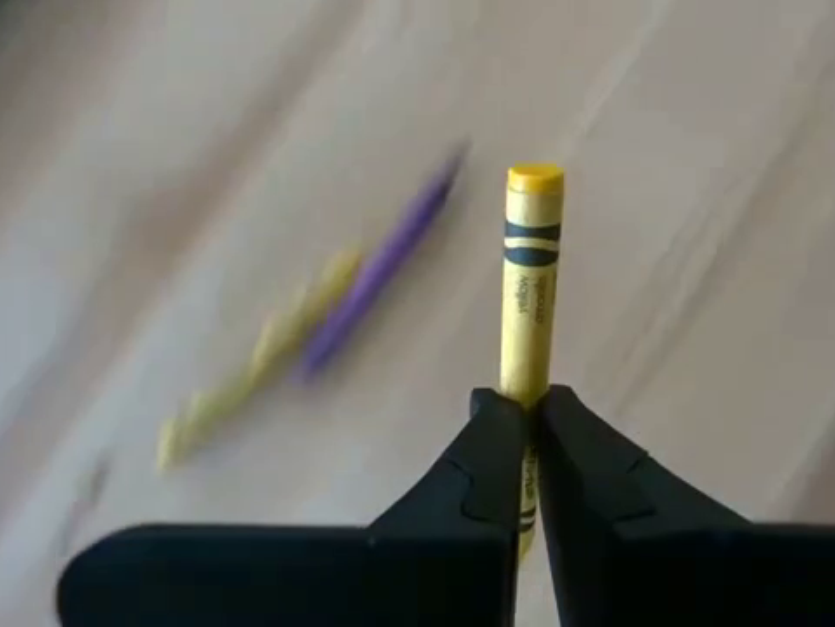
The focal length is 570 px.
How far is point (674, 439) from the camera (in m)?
0.202
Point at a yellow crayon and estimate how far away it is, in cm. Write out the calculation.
Position in the image: (185, 432)
Edge pixels: (157, 457), (361, 260)
Span in pixels = √((361 − 157)² + (457 − 260)²) = 284 px
Actual span ≈ 9.6 cm
Depth = focal length × actual span / span in pixels = 570 × 9.6 / 284 = 19.3 cm
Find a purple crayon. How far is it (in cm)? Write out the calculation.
Position in the image: (428, 201)
Edge pixels: (302, 376), (464, 154)
Span in pixels = √((464 − 302)² + (376 − 154)²) = 275 px
Actual span ≈ 9.4 cm
Depth = focal length × actual span / span in pixels = 570 × 9.4 / 275 = 19.5 cm
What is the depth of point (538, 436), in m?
0.090
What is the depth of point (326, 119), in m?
0.189
